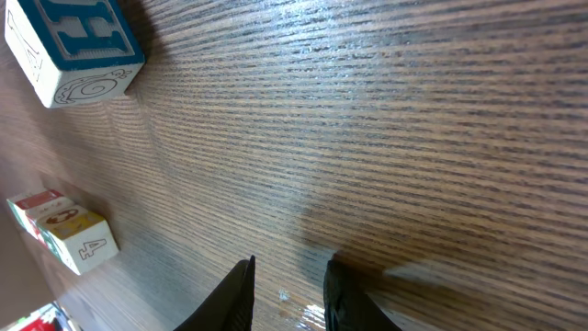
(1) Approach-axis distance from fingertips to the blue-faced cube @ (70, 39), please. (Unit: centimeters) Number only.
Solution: 3.1
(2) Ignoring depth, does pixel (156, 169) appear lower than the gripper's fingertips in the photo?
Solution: No
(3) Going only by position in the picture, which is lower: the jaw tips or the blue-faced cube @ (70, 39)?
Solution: The jaw tips
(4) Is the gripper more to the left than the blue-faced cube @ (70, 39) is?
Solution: No
